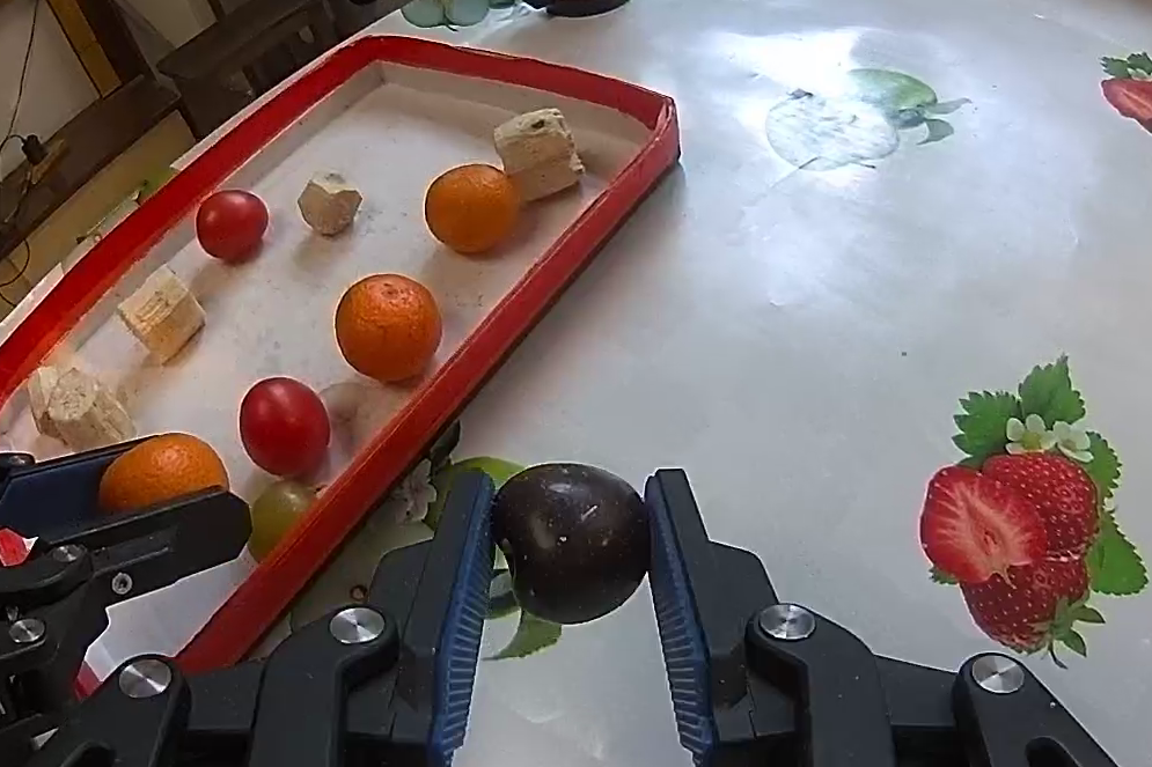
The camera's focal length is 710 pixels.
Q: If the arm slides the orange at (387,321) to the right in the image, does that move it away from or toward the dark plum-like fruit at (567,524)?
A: Toward
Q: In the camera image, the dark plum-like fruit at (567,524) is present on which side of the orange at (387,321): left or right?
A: Right
